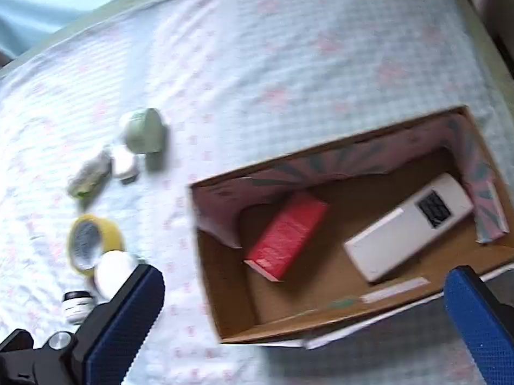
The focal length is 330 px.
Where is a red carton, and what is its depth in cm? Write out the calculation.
Pixel: (287, 235)
Edge pixels: (258, 273), (310, 195)
Apparent size = √((310 - 258)² + (273 - 195)²) = 94 px
True size ≈ 10.9 cm
Distance from the camera = focal length · true size / apparent size = 330 · 10.9 / 94 = 38.3 cm
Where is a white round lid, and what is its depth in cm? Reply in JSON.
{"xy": [113, 273], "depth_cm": 39.0}
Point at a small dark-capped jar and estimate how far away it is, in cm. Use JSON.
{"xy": [77, 304], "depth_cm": 39.0}
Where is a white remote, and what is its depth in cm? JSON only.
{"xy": [409, 235], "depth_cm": 37.1}
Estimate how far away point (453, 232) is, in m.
0.376
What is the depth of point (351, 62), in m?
0.483
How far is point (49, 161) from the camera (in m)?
0.536
